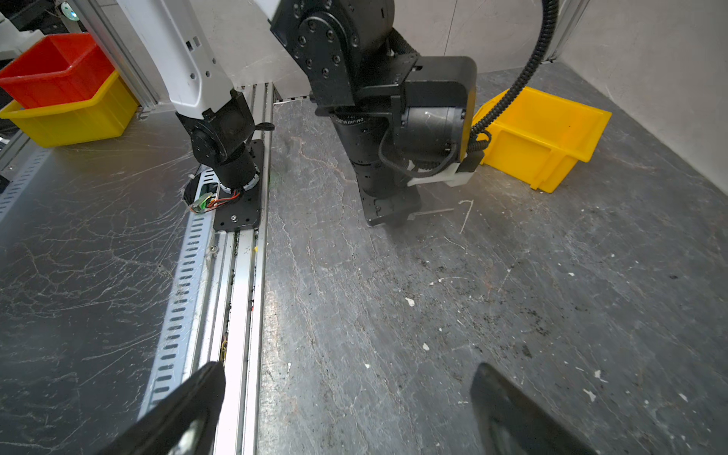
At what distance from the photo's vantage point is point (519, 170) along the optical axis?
0.413m

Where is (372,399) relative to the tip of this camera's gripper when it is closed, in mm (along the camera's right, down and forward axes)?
(18, 123, 182)

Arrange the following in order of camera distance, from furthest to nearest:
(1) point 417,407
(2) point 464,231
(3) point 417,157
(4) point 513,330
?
(2) point 464,231 > (4) point 513,330 > (1) point 417,407 > (3) point 417,157

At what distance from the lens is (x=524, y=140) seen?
37.8cm

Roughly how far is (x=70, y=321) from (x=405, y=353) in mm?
443

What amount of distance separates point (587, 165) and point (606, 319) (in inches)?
10.26

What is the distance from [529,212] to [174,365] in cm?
52.3

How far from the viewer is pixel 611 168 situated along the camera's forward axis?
1.405 ft

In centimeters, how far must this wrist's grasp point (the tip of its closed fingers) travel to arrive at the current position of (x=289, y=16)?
20.9

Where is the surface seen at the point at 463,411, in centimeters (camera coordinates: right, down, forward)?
(11.3, 18.0, 26.6)

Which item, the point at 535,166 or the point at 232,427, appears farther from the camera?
the point at 535,166

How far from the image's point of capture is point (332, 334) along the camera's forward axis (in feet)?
1.033

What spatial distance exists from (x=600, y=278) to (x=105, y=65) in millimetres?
974

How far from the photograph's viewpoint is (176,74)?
29.5cm

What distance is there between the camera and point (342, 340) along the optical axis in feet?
1.019

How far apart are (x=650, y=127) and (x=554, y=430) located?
68.7cm

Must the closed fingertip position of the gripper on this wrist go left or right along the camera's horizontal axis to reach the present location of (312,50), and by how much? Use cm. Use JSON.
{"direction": "left", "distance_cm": 3.2}

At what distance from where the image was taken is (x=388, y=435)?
0.259 m

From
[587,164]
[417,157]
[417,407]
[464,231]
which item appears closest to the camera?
[417,157]

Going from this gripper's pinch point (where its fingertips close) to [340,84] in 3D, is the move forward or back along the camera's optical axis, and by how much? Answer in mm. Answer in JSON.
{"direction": "forward", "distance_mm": 98}

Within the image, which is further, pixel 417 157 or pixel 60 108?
pixel 60 108

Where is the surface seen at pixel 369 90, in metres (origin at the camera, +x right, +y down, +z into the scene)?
(0.010, -0.096, 0.193)

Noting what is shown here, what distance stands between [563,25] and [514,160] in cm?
43.0

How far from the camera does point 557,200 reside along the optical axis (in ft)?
1.316

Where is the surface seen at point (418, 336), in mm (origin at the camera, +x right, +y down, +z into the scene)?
(76, 123, 308)

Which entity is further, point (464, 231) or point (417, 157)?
point (464, 231)

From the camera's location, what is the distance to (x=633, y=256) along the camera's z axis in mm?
343
